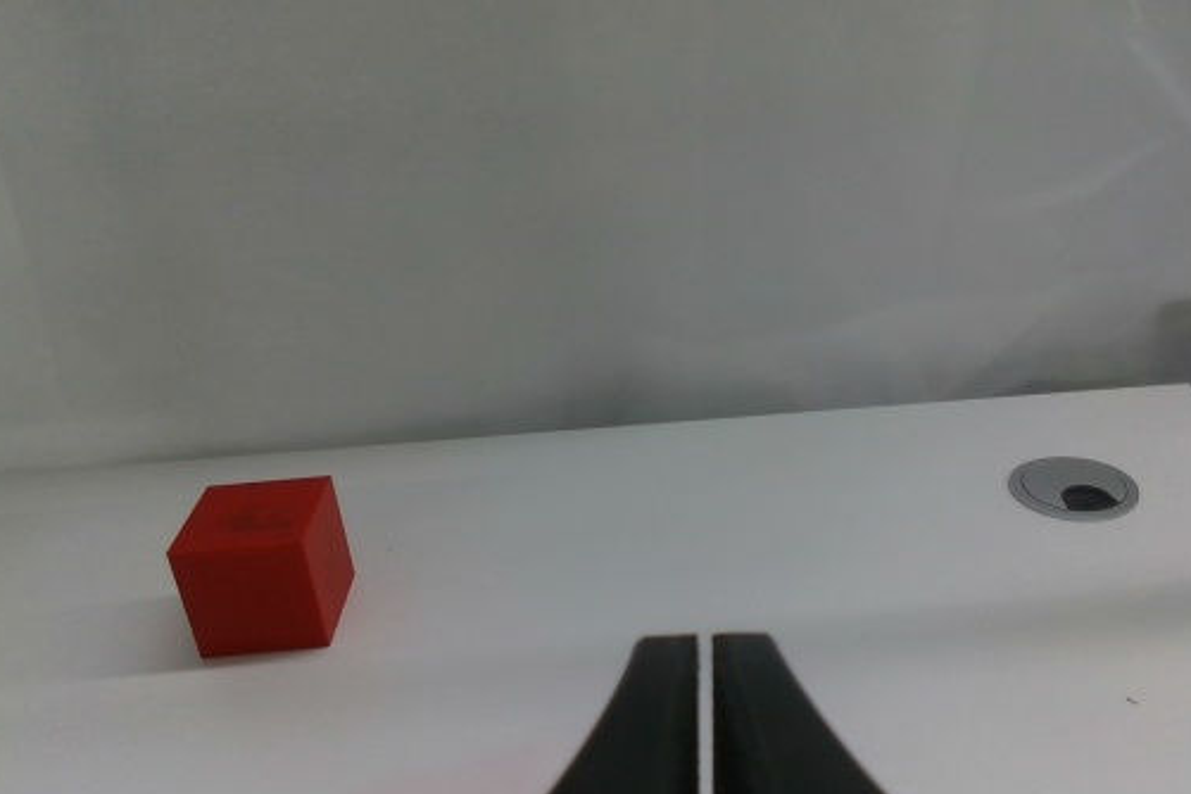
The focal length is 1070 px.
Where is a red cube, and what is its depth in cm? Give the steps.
Pixel: (262, 566)
Edges: (174, 575), (351, 559)
Size in pixels = √((351 − 174)² + (575 − 559)²) = 178 px
True size ≈ 7.0 cm
Distance from the camera = focal length × true size ÷ size in pixels = 1070 × 7.0 ÷ 178 = 42.1 cm
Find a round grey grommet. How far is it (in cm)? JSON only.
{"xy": [1078, 490], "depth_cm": 49.6}
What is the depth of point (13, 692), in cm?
41.1
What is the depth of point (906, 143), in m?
0.558
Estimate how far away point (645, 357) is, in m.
0.593
